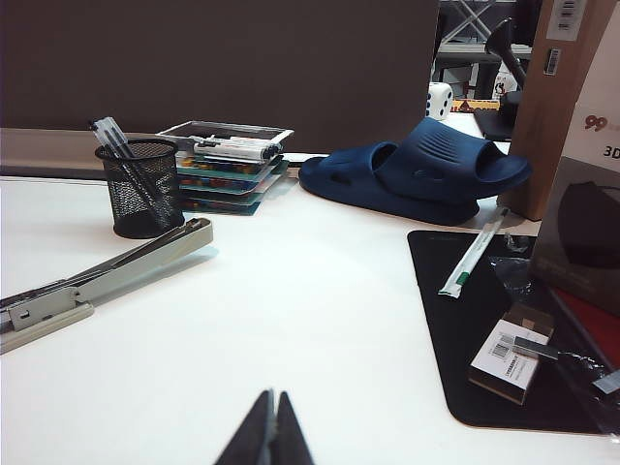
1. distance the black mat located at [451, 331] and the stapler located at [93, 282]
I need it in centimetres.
Close to 31.5cm.
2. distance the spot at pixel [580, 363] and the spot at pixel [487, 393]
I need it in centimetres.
Close to 8.6cm.
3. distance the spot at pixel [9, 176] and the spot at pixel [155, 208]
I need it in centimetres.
Close to 36.7cm.
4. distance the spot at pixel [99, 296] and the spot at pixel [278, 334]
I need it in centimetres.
Close to 18.0cm.
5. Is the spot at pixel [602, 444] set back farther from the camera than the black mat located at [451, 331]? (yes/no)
No
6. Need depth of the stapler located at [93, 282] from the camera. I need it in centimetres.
39.2cm.
